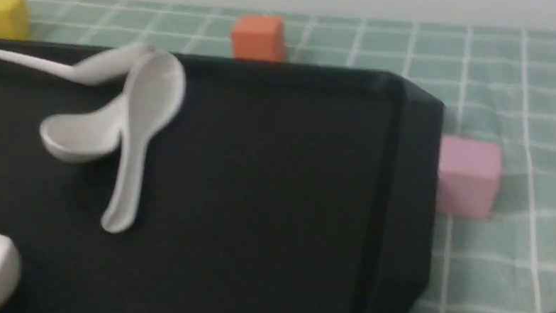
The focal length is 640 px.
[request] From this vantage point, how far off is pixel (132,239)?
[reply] 37.5 cm.
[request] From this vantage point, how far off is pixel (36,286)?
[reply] 35.1 cm.
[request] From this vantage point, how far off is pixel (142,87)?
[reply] 46.9 cm.
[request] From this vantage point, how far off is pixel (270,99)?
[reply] 49.1 cm.
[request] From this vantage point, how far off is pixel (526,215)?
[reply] 36.5 cm.
